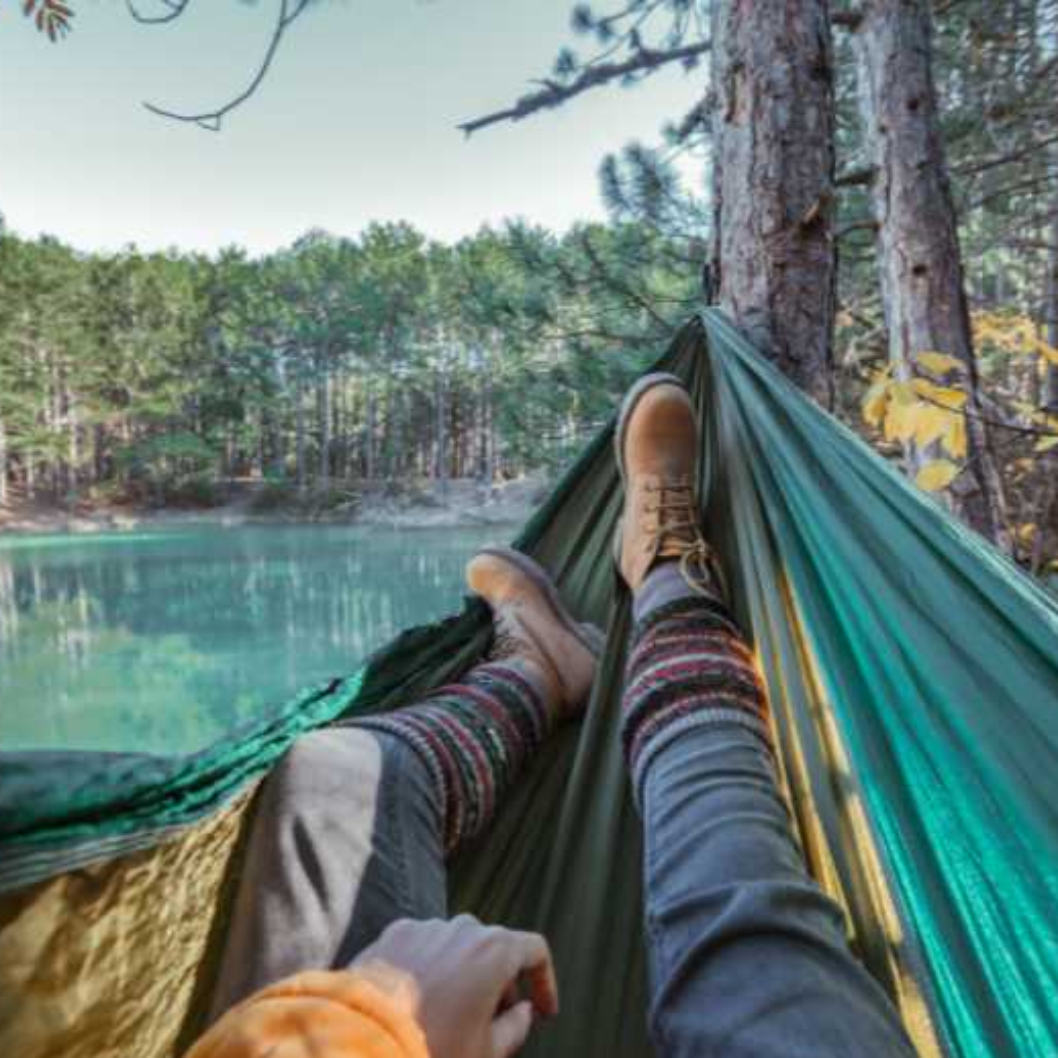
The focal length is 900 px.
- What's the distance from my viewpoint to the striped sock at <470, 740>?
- 87.2 cm
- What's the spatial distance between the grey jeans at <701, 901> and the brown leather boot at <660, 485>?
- 52.6 cm
